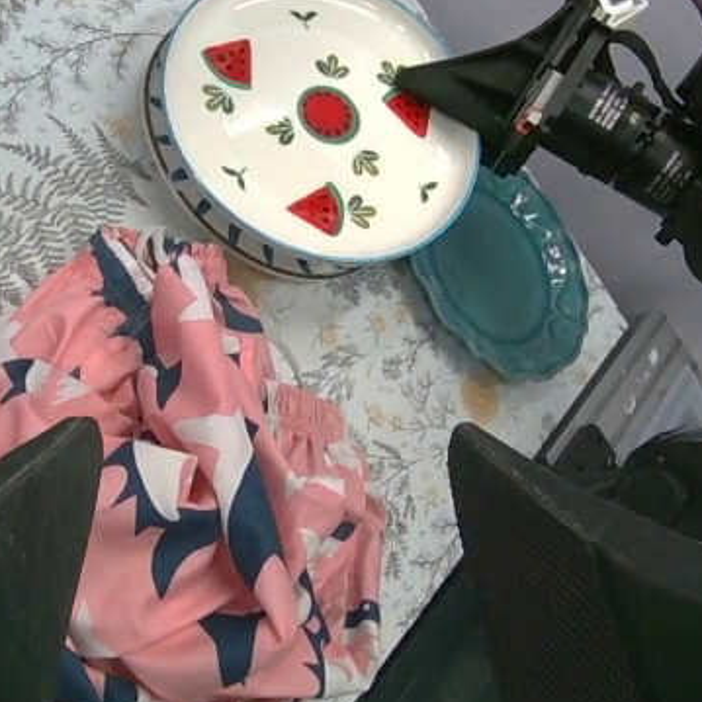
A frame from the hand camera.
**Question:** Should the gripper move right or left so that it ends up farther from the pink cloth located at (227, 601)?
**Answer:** right

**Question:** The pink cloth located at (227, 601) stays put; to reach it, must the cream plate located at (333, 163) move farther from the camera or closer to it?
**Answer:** closer

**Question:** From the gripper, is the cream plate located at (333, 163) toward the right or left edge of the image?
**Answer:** right

